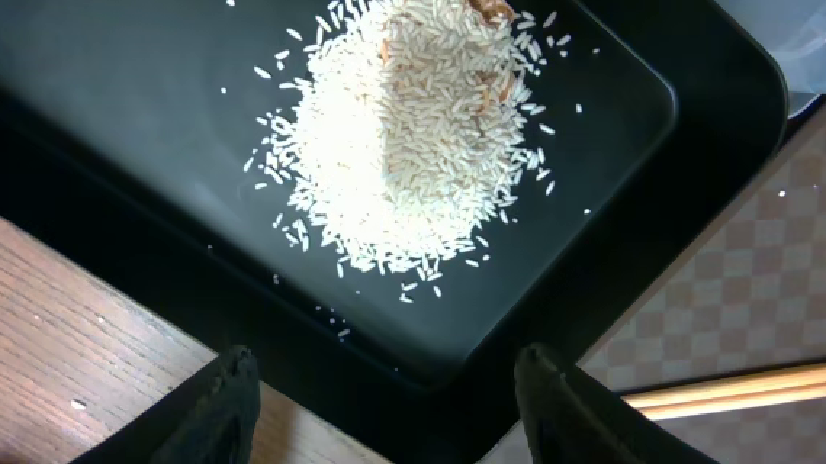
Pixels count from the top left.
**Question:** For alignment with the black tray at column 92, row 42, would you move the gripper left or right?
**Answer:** left

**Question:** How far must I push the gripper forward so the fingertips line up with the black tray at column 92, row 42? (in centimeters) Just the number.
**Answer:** 11.5

